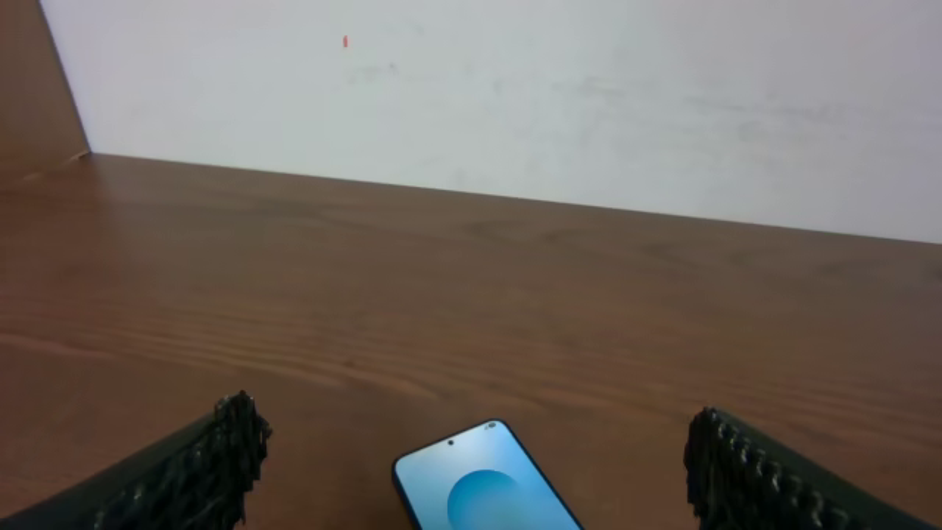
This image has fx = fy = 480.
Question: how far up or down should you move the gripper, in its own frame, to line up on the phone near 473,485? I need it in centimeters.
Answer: down 14.8 cm

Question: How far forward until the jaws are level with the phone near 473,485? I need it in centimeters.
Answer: approx. 10.9 cm

